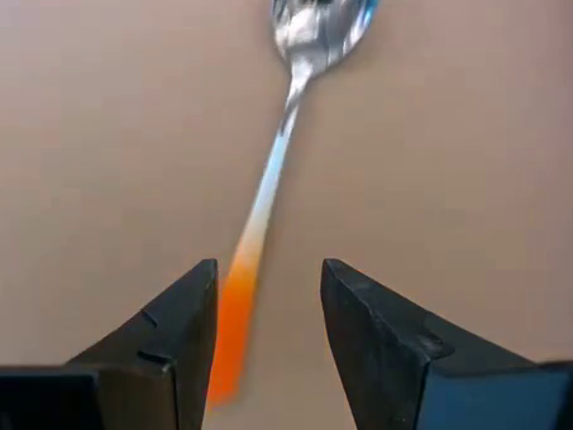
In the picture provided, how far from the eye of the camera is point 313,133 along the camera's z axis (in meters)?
0.161

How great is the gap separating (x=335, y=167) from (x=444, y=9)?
0.241ft

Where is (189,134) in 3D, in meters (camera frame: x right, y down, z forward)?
(-0.038, -0.032, 0.158)

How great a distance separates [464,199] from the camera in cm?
16.5

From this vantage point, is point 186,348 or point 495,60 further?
point 495,60

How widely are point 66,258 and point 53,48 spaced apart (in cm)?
8.5

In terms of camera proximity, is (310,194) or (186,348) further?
(310,194)

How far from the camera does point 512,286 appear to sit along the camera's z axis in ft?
0.547

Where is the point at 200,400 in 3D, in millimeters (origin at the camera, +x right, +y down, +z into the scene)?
(-17, 36, 79)

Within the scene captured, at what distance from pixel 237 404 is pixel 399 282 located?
0.259 feet

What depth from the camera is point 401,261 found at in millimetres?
164

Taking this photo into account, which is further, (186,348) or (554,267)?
(554,267)

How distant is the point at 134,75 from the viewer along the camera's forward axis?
157 mm

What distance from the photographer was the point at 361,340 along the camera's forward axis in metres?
0.083

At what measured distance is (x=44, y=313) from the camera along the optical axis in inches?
6.12

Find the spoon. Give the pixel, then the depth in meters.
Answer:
[280, 151], 0.161 meters

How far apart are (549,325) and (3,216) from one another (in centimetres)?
21.9

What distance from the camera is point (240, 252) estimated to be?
0.160m
